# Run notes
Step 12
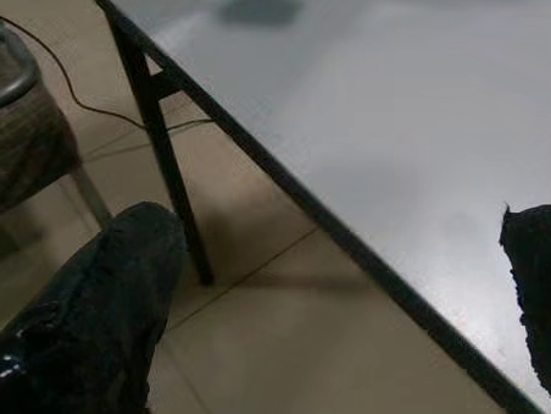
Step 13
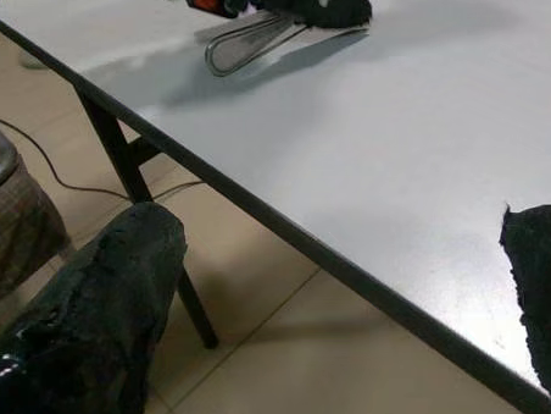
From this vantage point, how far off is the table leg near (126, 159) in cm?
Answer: 63.1 cm
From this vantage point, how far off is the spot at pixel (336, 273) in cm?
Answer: 21.2 cm
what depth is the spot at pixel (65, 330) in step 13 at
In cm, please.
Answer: 6.4 cm
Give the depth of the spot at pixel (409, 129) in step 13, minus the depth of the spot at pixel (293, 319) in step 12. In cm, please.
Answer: -62.9 cm
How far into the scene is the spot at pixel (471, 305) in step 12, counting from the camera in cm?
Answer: 18.4 cm
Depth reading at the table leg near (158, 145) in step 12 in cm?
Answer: 68.0 cm
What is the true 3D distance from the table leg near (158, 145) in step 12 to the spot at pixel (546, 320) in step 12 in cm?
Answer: 64.1 cm
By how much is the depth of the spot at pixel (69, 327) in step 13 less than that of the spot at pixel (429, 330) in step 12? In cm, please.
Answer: 12.1 cm
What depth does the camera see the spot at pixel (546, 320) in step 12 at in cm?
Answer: 8.1 cm
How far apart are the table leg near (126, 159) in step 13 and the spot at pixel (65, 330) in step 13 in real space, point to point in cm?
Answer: 59.4 cm
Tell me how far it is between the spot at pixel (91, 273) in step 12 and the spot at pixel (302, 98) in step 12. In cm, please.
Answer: 20.5 cm
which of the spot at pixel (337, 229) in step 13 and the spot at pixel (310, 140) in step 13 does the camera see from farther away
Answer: The spot at pixel (310, 140) in step 13
